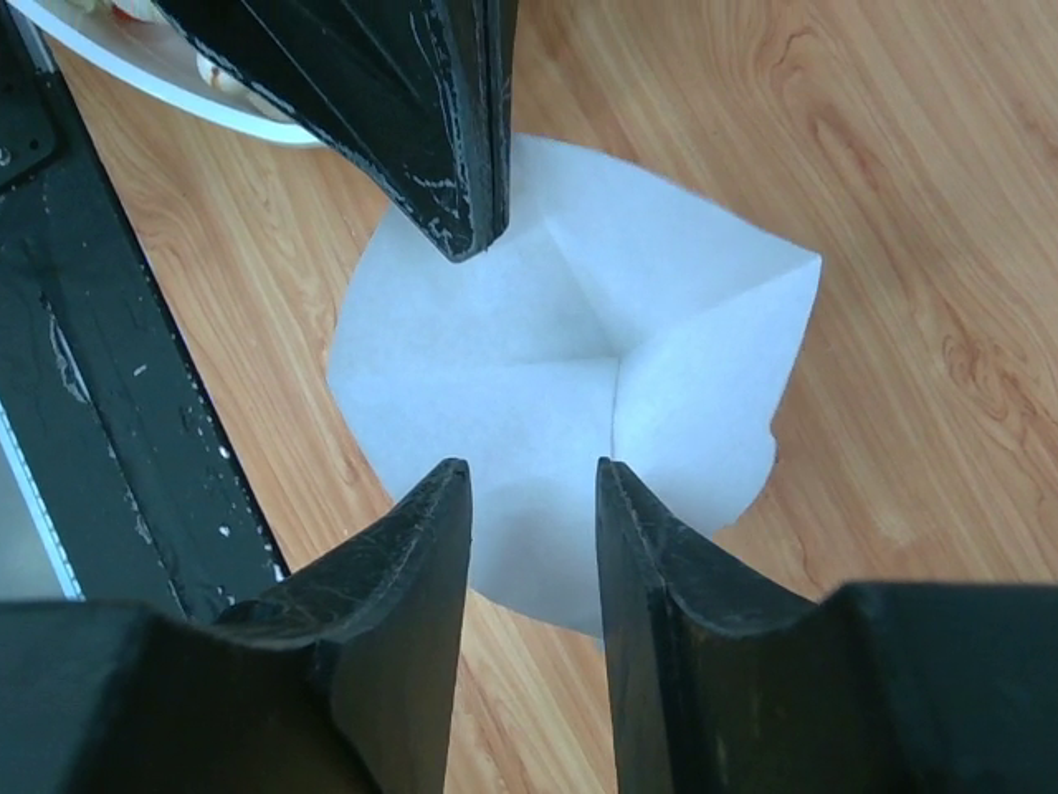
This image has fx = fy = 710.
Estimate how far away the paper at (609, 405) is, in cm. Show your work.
Real size ≈ 10.4 cm
Edge pixels: (352, 280), (764, 480)
Apparent size = sqrt((764 - 352)^2 + (480 - 280)^2) = 458 px
Distance = focal length * real size / apparent size = 710 * 10.4 / 458 = 16.1 cm
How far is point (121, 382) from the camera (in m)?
0.410
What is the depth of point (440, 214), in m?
0.155
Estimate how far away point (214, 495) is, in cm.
40.0
